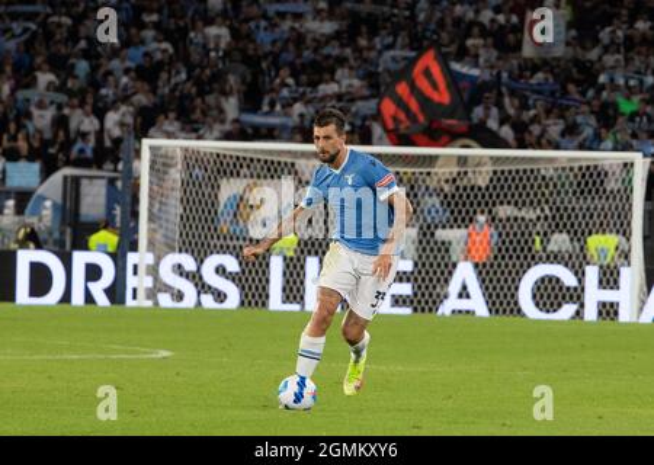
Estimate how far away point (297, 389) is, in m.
12.812
